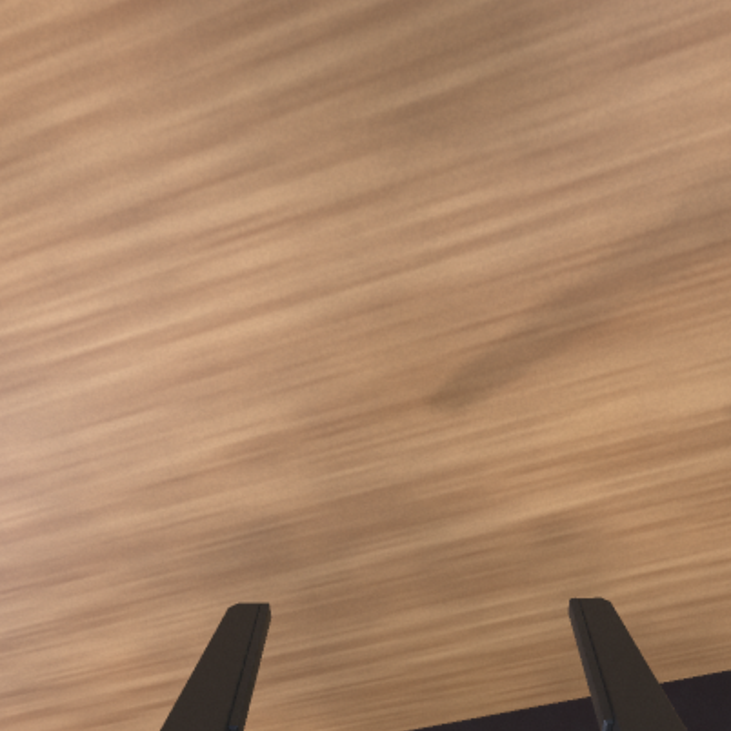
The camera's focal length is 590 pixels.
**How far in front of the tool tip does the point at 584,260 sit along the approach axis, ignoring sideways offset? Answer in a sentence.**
Projected onto the approach axis, the distance from the fingertips to the point at 584,260 comes to 2.8 centimeters.

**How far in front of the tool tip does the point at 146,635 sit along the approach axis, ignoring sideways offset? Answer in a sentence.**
Projected onto the approach axis, the distance from the fingertips to the point at 146,635 comes to 3.0 centimeters.

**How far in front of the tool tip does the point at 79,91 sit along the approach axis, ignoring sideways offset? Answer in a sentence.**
Projected onto the approach axis, the distance from the fingertips to the point at 79,91 comes to 3.1 centimeters.

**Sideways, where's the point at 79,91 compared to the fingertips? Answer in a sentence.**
Taken left-right from the claw, the point at 79,91 is located 6.3 centimeters left.

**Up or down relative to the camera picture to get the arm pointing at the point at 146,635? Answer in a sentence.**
The gripper, to aim squarely at the point at 146,635, must move in the image down.

